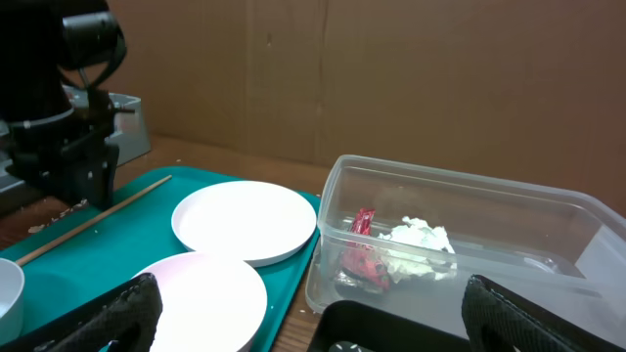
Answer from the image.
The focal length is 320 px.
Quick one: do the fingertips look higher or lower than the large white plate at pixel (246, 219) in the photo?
lower
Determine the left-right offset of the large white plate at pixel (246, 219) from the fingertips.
8.9 cm to the left
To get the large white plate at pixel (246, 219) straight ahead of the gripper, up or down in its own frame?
down
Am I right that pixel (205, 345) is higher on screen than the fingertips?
no
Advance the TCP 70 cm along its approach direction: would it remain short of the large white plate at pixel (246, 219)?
no
